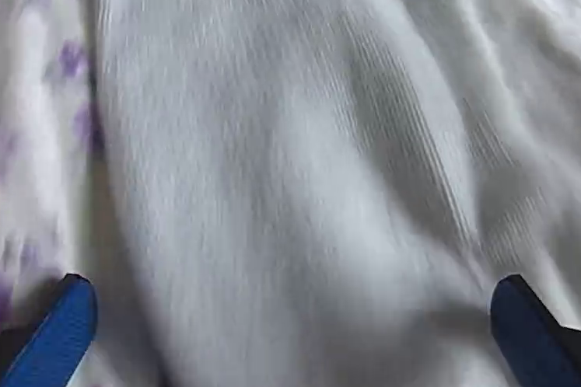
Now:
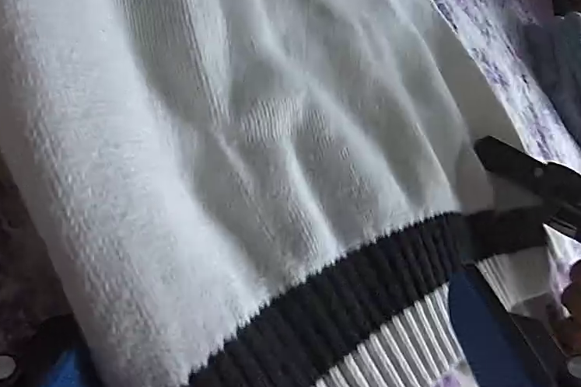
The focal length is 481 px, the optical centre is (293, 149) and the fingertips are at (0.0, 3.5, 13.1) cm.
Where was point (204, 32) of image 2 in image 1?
[441, 131]
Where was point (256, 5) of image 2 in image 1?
[495, 77]
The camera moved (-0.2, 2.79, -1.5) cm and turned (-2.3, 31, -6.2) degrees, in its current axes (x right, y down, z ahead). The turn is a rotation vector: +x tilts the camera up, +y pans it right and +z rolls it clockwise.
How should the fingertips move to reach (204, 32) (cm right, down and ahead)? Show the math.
Same point in image 1: (441, 131)
Lens distortion: small
With the camera's turn undone = (441, 131) rotated by (2.3, -31, 6.2) degrees = (177, 113)
Parallax in y = 113 − 32 = 81 px
Pixels from centre = 113 − 149 = -36 px
Depth = (focal length × move down − pixels from centre × move ahead) / parallax = (481 × 2.79 − (-36) × (-1.5)) / 81 = (1341.99 − 54) / 81 = 1287.99 / 81 = 15.9 cm
Right of the camera = (x − centre x) × depth / focal length = (204 − 293) × 15.9 / 481 = -2.9 cm
Down from the camera = (y − centre y) × depth / focal length = (32 − 149) × 15.9 / 481 = -3.9 cm
From the fingertips = (right, down, depth) − fingertips = (-2.9, -3.9, 15.9) − (0.0, 3.5, 13.1) = (-2.9, -7.4, 2.8) cm
Would the fingertips close on that exact spot? no
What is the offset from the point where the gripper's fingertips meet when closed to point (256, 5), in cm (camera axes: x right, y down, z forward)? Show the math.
Same point in image 1: (495, 77)
Lens distortion: significant, but it mostly cancels in the depth
With the camera's turn undone = (495, 77) rotated by (2.3, -31, 6.2) degrees = (231, 70)
Parallax in y = 70 − 5 = 65 px
Pixels from centre = 70 − 149 = -79 px
Depth = (focal length × move down − pixels from centre × move ahead) / parallax = (481 × 2.79 − (-79) × (-1.5)) / 65 = (1341.99 − 118.5) / 65 = 1223.49 / 65 = 18.8 cm
Right of the camera ≈ -1.5 cm
Down from the camera ≈ -5.8 cm
From the fingertips = (right, down, depth) − fingertips = (-1.5, -5.8, 18.8) − (0.0, 3.5, 13.1) = (-1.5, -9.3, 5.7) cm
Would the fingertips close on that exact spot? no
